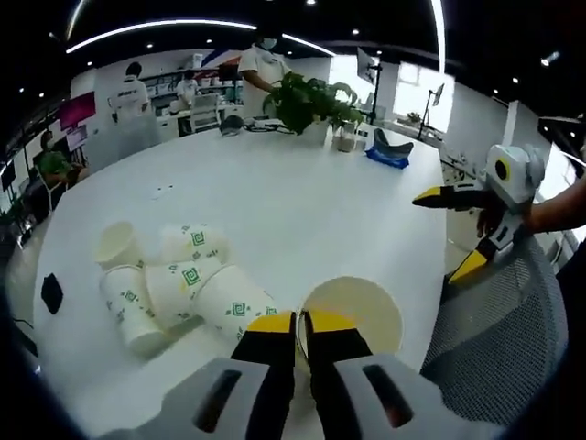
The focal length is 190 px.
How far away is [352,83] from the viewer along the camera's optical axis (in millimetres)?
4388

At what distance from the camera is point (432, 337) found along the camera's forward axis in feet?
0.561

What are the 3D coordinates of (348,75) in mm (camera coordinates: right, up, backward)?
(1477, 4178, -4354)

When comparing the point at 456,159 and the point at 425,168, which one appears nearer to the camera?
the point at 425,168

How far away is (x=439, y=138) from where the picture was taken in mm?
2308

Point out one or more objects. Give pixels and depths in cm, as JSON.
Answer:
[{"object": "top cup", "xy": [368, 298], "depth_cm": 12.1}]

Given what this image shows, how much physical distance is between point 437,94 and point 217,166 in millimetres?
2937

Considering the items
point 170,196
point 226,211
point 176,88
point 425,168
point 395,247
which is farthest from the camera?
point 176,88

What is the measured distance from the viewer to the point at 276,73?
1237 millimetres

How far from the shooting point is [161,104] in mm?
3110

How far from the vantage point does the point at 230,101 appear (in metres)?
3.377

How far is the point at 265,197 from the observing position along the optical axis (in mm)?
403

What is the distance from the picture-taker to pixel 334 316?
90 millimetres

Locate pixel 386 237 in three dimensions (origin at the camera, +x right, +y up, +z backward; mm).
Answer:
(163, -33, -326)

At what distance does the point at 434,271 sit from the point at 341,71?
20.291 feet

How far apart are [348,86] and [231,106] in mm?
2666

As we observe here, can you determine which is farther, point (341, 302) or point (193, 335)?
point (193, 335)

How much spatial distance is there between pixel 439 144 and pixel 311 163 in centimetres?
295.3
